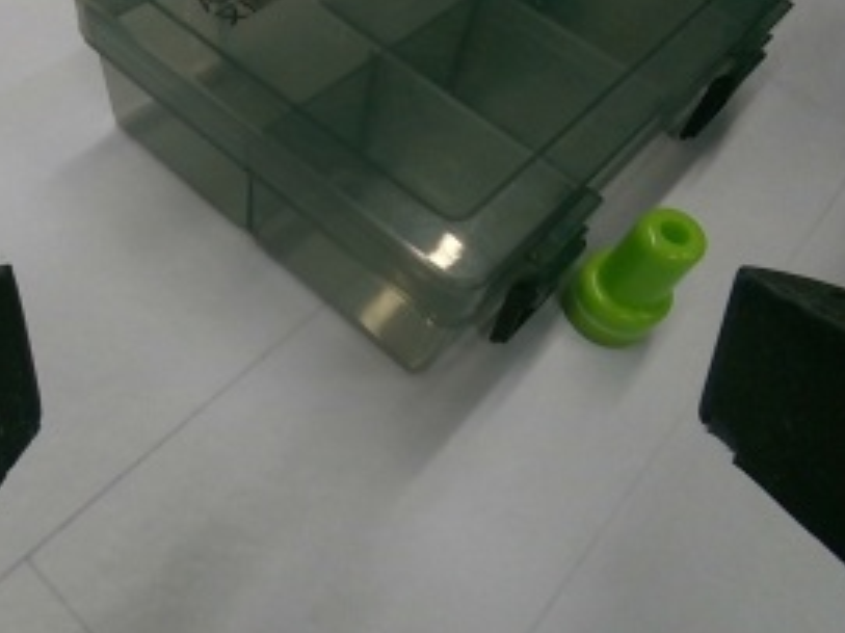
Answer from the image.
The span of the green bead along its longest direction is 40 millimetres.
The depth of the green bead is 181 millimetres.
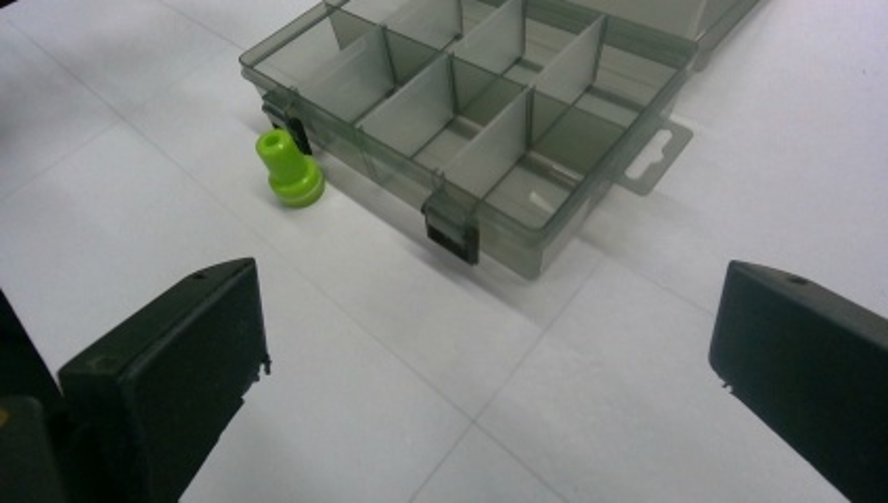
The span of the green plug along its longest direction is 40 millimetres.
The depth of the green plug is 225 millimetres.
